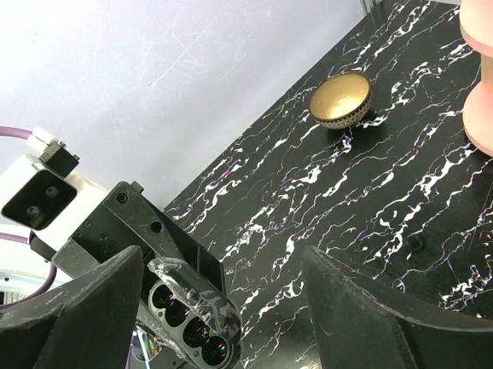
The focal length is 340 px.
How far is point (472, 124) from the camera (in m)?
0.463
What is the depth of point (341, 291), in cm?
9.5
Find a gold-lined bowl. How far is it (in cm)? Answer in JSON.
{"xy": [340, 102], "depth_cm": 61.4}
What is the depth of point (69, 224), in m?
0.245
